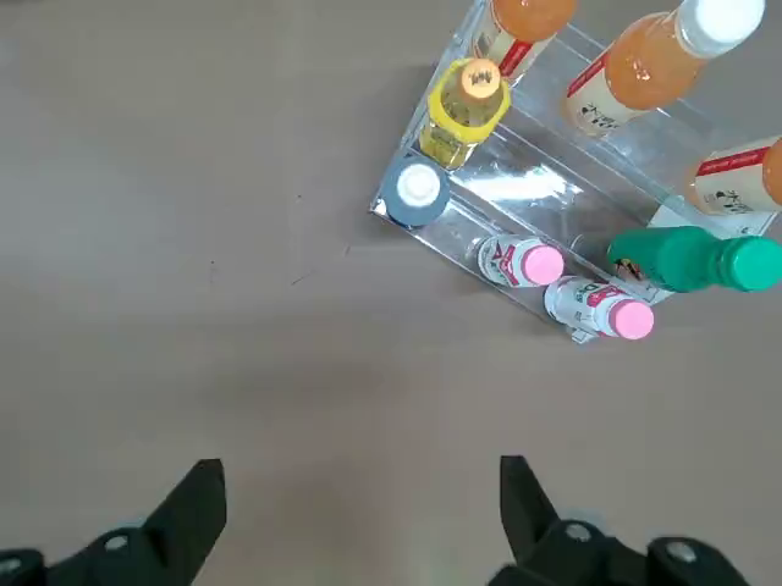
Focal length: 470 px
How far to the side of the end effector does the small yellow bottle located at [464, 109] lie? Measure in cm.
6.4 right
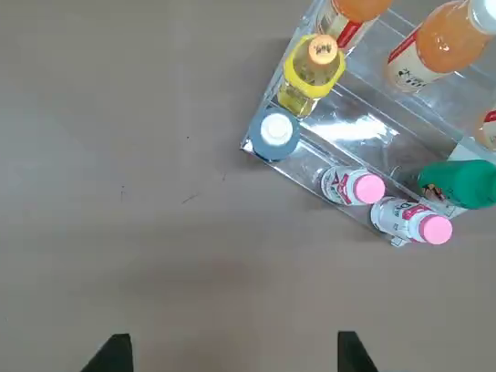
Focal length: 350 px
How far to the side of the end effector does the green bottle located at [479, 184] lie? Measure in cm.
27.7 right
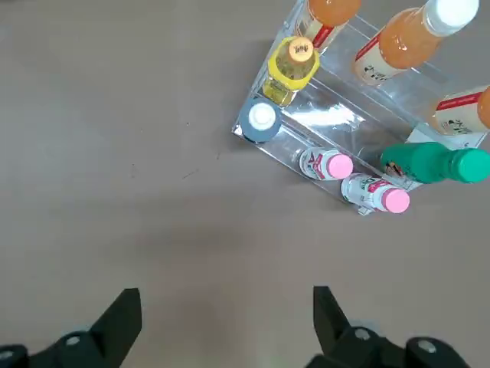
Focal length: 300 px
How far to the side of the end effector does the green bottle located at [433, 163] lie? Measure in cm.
27.9 right
